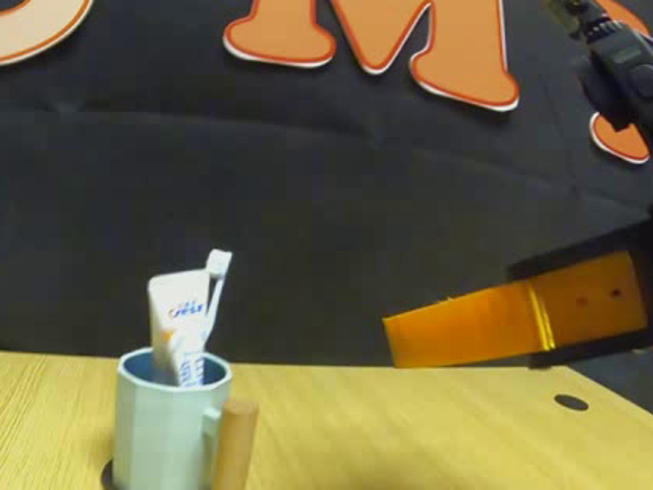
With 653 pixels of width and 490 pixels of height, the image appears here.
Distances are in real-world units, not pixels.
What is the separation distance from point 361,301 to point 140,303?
0.259 m

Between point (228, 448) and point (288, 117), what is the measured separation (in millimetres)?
381

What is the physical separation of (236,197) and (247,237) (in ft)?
0.163

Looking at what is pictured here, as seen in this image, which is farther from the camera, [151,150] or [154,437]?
[151,150]

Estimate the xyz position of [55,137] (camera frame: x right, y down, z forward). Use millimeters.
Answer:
(-260, -133, 446)

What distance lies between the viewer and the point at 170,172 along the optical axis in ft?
1.623

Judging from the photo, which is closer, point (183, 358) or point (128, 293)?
point (183, 358)

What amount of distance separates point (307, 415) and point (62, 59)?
0.493 meters

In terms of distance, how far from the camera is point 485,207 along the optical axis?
0.620 meters

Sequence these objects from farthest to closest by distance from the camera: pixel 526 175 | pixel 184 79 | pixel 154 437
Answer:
pixel 526 175 → pixel 184 79 → pixel 154 437

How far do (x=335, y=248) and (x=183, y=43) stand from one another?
0.298 meters

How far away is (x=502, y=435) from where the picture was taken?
21.20 inches

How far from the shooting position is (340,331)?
1.988 feet

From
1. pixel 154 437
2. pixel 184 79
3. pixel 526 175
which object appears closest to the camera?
pixel 154 437

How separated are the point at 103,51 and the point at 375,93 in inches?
11.53

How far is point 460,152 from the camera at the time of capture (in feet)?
1.963

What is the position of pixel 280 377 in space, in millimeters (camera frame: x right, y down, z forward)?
(-51, 180, 589)

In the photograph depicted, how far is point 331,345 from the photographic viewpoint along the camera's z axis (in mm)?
607

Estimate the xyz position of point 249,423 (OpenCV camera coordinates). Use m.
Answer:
(-0.042, 0.121, 0.284)

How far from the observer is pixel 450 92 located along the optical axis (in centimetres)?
57.2

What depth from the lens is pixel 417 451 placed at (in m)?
0.470

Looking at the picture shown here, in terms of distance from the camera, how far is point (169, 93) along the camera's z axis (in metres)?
0.476
